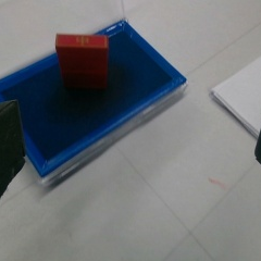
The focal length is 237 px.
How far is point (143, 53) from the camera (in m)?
0.201
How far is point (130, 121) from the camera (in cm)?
17.3
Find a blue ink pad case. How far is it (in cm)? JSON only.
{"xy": [84, 115], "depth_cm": 17.0}
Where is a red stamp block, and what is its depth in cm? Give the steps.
Location: (80, 60)
Edge pixels: (59, 61), (108, 61)
Span in pixels = 108 - 59 = 49 px
Real span ≈ 3.2 cm
Depth = focal length × real span / span in pixels = 237 × 3.2 / 49 = 15.5 cm
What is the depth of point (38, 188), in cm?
15.9
